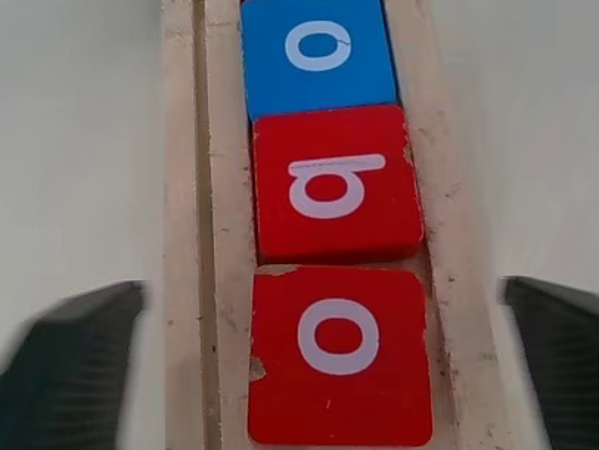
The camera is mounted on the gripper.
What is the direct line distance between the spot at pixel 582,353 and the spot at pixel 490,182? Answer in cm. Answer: 5.7 cm
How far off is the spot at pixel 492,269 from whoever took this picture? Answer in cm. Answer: 11.9 cm
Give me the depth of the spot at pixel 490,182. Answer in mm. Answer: 126 mm
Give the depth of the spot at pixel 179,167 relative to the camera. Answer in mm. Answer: 114 mm
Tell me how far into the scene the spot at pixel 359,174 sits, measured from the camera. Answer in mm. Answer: 102 mm
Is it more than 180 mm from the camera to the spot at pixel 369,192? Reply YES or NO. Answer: NO
